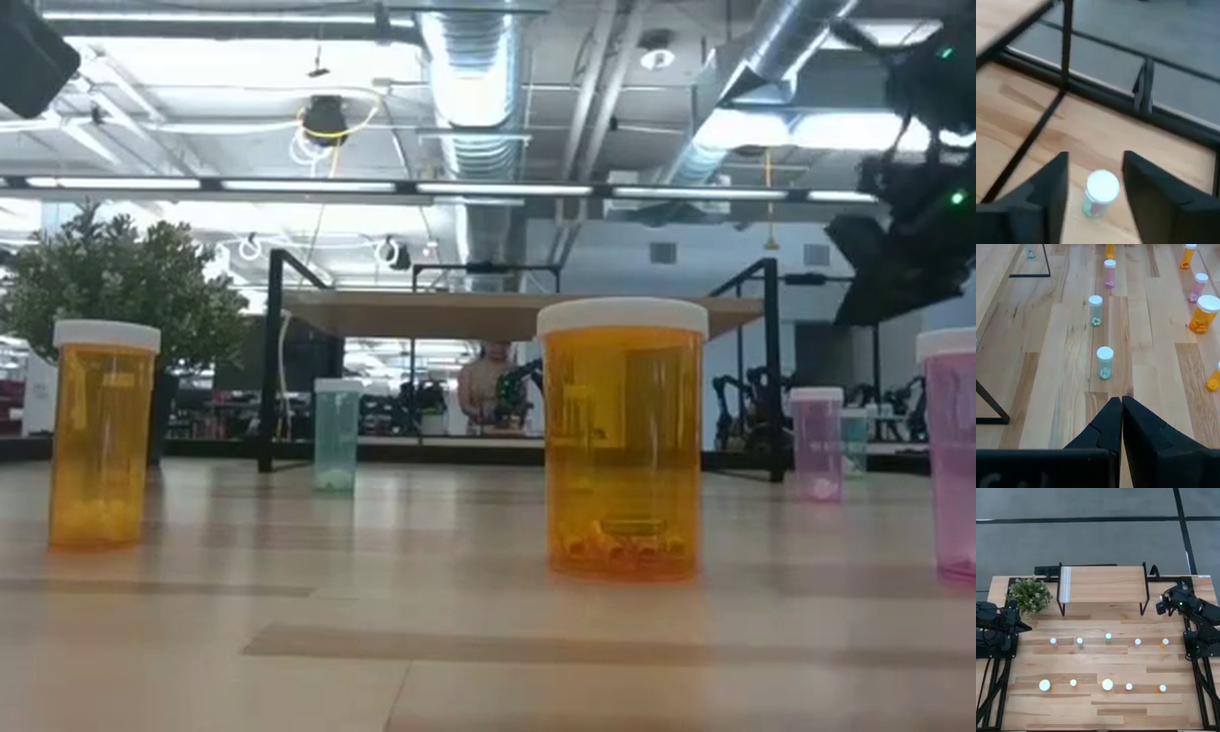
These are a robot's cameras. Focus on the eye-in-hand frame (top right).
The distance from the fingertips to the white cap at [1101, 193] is 70 mm.
